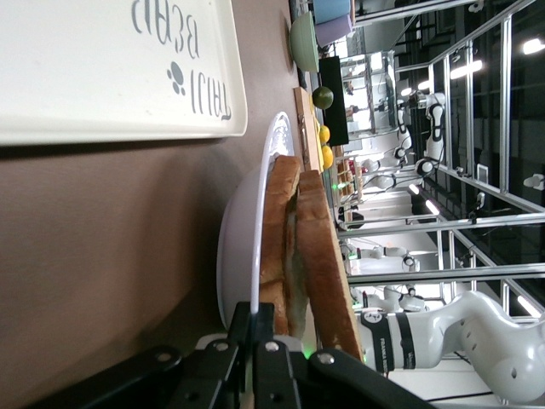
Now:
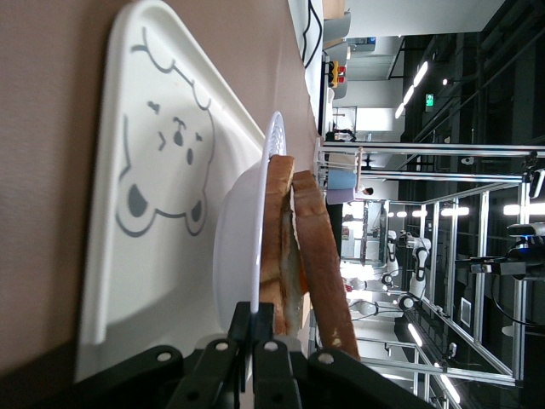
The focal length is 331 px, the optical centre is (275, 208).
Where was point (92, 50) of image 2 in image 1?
out of view
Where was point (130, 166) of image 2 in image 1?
out of view
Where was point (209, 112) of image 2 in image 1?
out of view
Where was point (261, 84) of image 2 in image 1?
out of view
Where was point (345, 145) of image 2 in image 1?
out of view
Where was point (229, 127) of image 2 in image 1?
out of view
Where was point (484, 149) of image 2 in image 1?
out of view
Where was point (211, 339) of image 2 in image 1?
on the gripper
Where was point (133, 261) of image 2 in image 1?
out of view
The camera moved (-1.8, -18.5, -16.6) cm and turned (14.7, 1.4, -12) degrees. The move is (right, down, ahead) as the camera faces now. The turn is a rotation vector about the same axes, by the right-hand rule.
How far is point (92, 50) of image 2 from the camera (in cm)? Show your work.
Match in image 1: out of view, so can't triangulate
Depth by eye ≈ 13.0 cm
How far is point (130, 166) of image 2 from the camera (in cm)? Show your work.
Match in image 1: out of view, so can't triangulate
Depth by eye ≈ 15.5 cm
